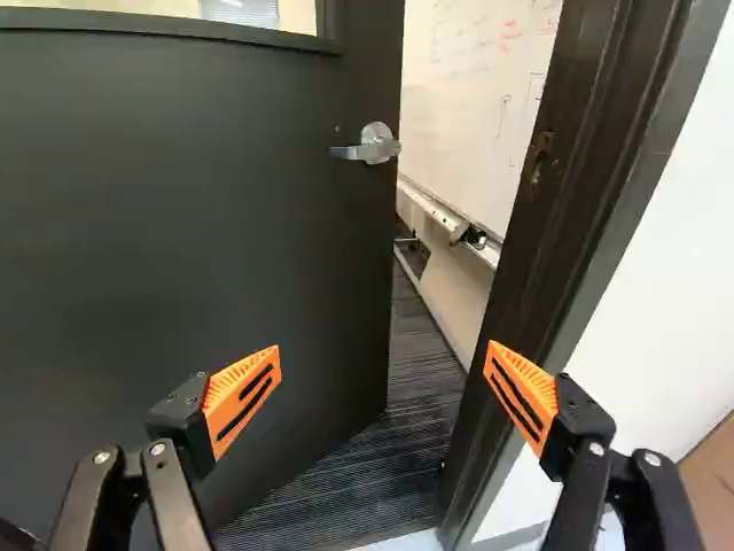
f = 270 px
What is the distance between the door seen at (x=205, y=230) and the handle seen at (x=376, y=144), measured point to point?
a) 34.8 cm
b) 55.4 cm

a) 34.8 cm

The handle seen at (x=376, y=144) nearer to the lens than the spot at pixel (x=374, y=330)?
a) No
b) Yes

b) Yes

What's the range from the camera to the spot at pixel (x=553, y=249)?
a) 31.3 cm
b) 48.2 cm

a) 31.3 cm

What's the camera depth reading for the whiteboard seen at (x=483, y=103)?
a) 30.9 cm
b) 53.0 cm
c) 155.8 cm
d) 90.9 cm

d) 90.9 cm

